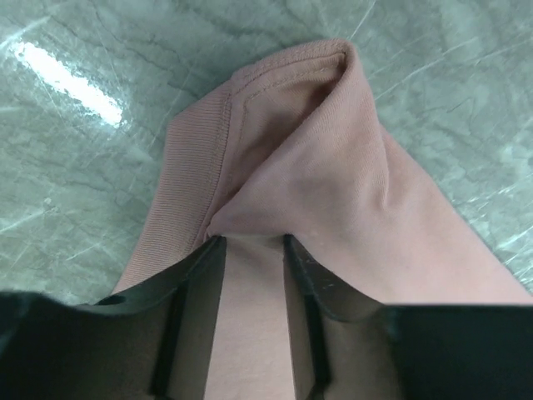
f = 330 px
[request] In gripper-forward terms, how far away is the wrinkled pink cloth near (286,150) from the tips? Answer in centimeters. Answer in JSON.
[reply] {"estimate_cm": 1.8}
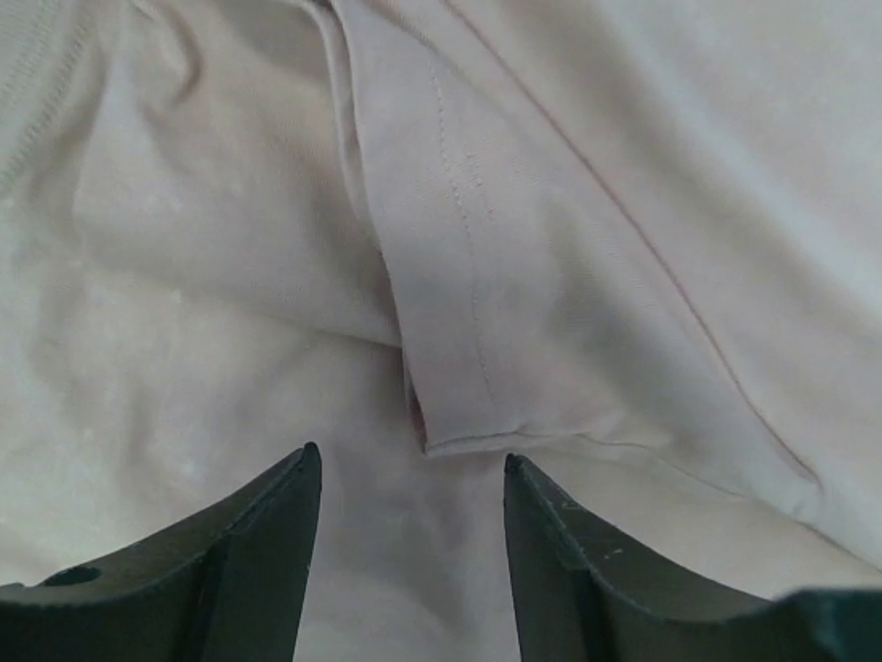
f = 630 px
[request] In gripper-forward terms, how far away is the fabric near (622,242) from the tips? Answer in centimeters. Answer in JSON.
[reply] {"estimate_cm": 5.5}
